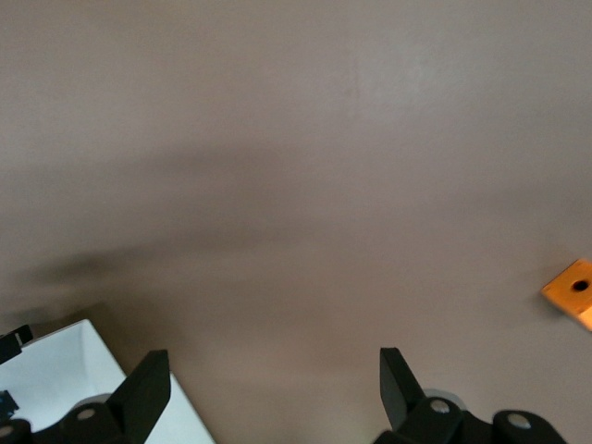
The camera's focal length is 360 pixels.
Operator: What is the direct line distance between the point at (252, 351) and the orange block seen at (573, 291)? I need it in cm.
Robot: They're about 47.3 centimetres apart.
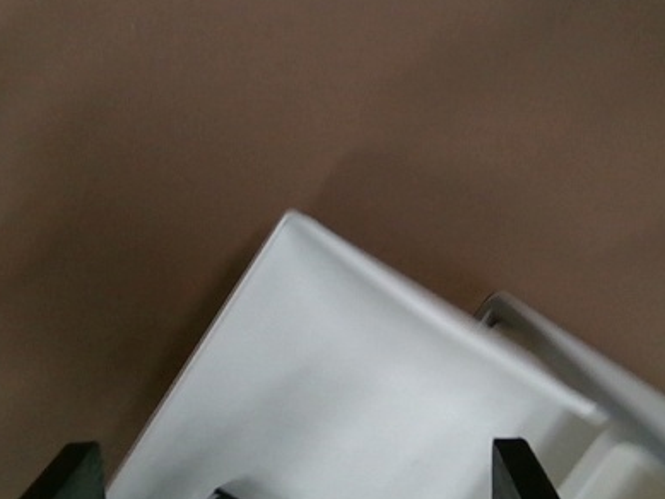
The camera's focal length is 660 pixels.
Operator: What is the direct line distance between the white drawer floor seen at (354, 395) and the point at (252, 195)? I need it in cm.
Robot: They're about 12.9 centimetres apart.
